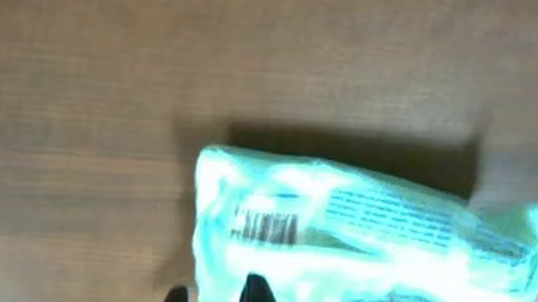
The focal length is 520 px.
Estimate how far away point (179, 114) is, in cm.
17.8
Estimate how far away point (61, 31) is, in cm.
16.6
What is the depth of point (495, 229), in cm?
17.1
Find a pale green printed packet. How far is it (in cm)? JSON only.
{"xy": [406, 274], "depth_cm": 17.2}
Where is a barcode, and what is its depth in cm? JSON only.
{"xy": [261, 226], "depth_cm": 17.6}
